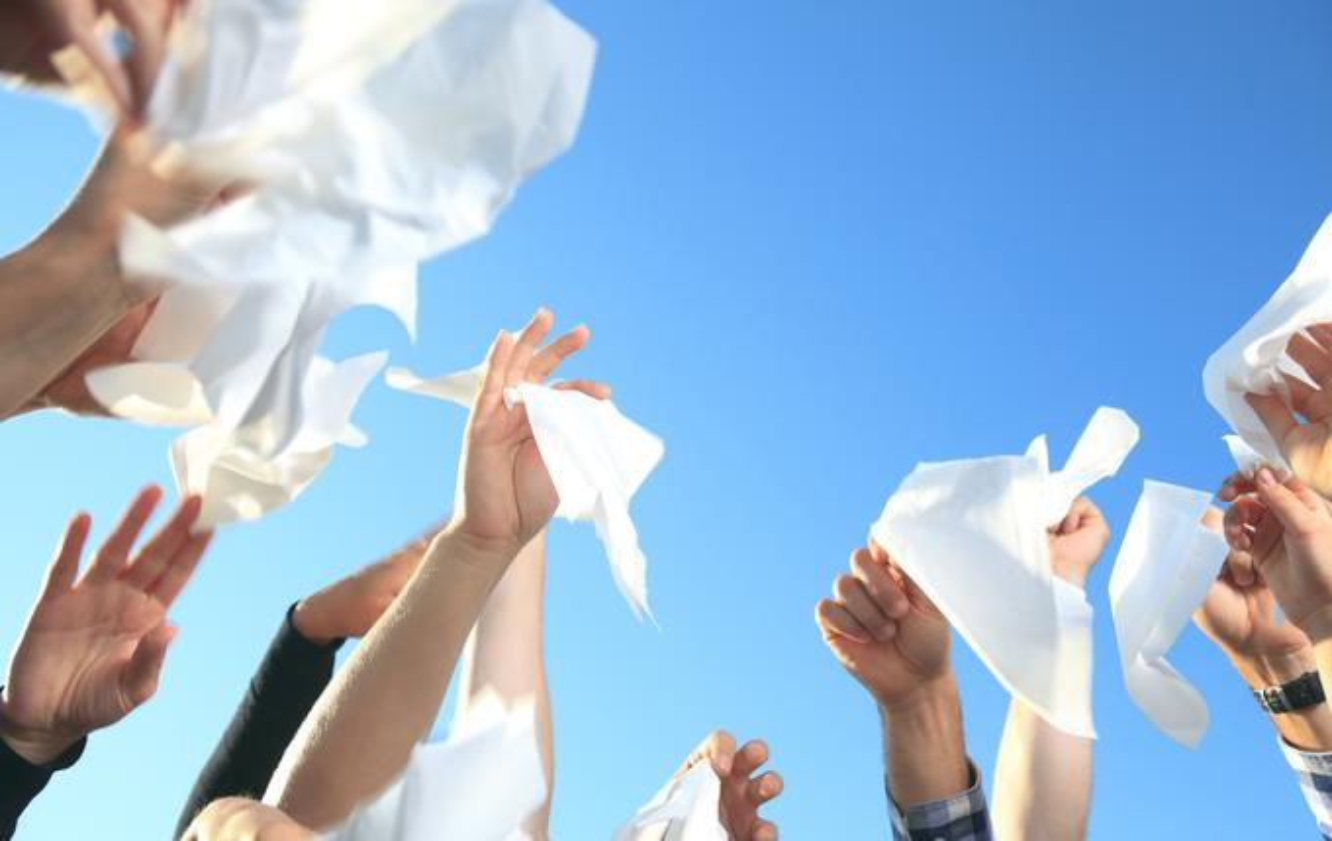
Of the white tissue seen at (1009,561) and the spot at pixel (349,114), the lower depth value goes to the spot at pixel (349,114).
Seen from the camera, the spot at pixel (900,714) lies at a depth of 1.64 m.
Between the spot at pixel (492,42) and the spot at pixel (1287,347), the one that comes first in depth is the spot at pixel (492,42).
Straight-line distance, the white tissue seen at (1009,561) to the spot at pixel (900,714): 0.21 m.
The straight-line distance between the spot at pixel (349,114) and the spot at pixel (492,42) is 0.09 m.
